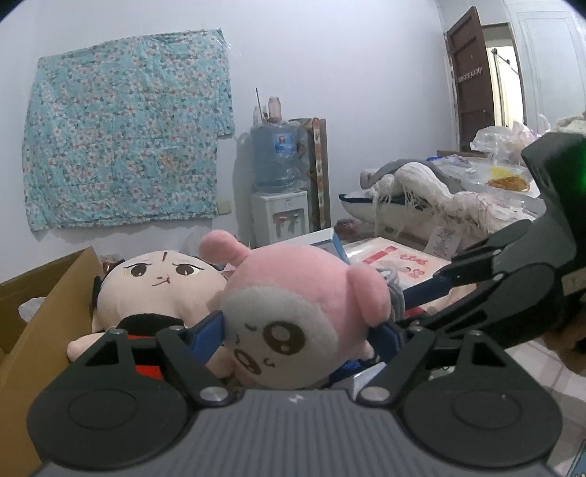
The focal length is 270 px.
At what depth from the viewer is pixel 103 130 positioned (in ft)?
3.80

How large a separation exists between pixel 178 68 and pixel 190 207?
0.88 m

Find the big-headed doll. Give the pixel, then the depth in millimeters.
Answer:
(161, 286), 203 millimeters

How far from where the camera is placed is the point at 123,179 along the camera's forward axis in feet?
4.27

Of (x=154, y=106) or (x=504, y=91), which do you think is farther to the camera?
(x=504, y=91)

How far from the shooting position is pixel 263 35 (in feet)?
4.55

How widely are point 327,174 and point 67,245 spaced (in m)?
1.73

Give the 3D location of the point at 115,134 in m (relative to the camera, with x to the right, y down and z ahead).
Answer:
(-1.025, -0.639, 1.203)

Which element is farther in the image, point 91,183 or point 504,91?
point 504,91

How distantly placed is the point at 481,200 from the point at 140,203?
1596mm

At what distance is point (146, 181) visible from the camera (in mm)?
1373

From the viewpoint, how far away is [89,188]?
47.41 inches

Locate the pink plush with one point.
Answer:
(293, 316)

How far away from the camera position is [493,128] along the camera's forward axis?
1.694 ft

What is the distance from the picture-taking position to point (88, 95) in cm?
103.9

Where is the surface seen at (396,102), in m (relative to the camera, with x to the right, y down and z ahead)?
(0.834, -1.185, 1.894)

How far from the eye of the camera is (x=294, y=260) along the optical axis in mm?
116

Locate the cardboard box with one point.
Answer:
(44, 305)

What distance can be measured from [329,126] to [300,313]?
1.87m

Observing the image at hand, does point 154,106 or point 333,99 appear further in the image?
point 333,99
